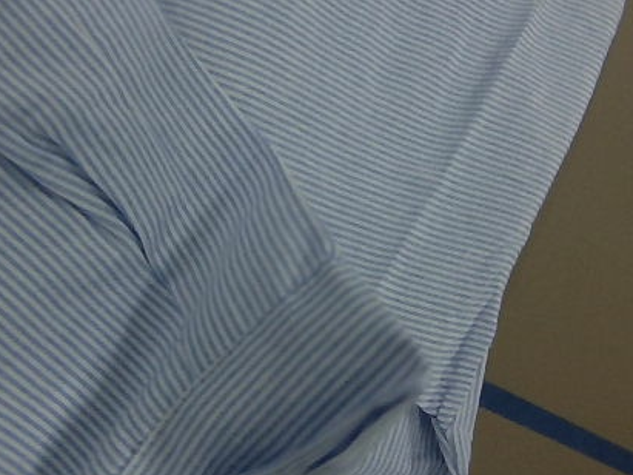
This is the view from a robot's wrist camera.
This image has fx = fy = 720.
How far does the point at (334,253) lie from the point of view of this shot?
19.2 centimeters
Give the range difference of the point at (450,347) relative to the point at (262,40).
3.7 centimeters
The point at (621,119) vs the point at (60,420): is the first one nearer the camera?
nope
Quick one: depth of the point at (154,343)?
19.8 centimeters
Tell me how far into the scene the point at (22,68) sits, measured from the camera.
17.7 centimeters
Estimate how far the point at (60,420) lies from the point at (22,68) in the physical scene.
9.1 centimeters
